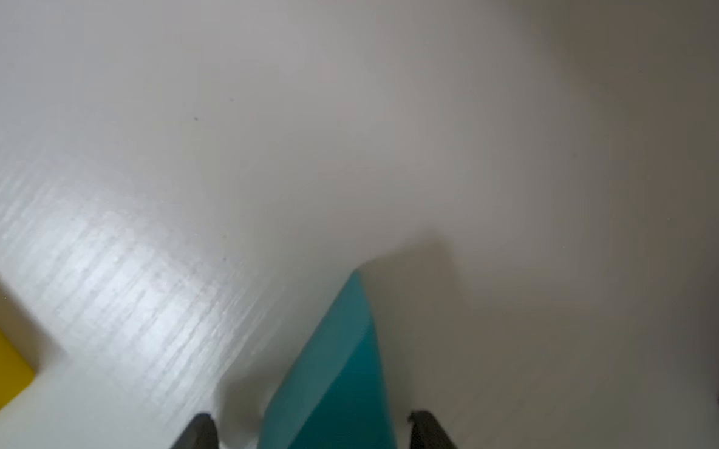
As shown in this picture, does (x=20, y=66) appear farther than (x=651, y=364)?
No

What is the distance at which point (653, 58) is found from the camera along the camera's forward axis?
98 mm

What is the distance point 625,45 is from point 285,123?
76mm

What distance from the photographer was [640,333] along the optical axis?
0.363ft

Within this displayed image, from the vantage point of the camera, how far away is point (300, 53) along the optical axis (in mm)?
85

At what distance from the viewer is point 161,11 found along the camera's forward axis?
0.259 feet

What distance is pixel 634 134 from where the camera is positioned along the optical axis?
3.97 inches

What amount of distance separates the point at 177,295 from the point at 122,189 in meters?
0.03

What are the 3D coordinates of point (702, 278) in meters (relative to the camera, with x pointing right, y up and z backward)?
(0.080, -0.012, -0.110)

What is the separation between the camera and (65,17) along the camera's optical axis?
7.6 cm

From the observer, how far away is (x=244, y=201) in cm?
9.0

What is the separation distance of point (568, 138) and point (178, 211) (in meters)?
0.09

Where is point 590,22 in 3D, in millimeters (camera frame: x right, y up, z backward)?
(49, 41, -95)

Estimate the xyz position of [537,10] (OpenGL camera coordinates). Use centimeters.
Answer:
(3.7, 4.3, -9.2)

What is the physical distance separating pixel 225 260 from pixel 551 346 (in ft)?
0.27

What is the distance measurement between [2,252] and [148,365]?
4.1 cm

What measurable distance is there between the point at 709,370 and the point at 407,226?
0.274ft

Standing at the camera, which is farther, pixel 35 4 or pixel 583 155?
pixel 583 155

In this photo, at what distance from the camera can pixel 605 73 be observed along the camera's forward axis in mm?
97

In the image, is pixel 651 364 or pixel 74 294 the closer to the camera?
pixel 74 294

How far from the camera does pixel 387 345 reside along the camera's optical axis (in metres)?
0.10
